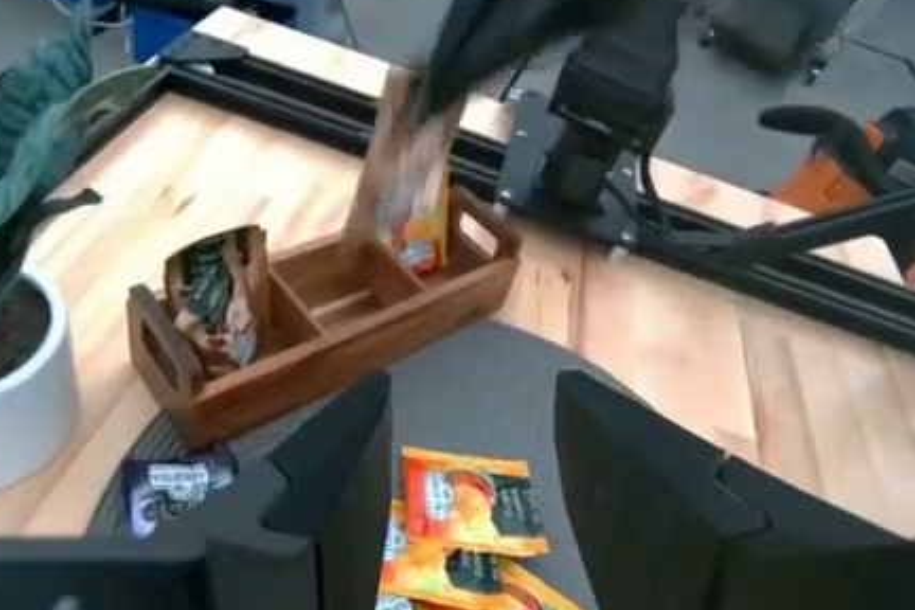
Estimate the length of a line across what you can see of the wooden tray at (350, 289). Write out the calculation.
Actual size ≈ 24.8 cm
Edges: (141, 374), (516, 260)
Size in pixels = √((516 - 141)² + (374 - 260)²) = 392 px
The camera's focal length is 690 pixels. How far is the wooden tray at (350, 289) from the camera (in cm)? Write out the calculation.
Distance from the camera = focal length · actual size / size in pixels = 690 · 24.8 / 392 = 43.7 cm
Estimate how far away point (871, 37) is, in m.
3.988
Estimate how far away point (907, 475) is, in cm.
48.6
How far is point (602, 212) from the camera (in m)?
0.581
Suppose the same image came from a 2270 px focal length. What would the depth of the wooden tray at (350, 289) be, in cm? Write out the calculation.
Distance from the camera = focal length · actual size / size in pixels = 2270 · 24.8 / 392 = 143.6 cm
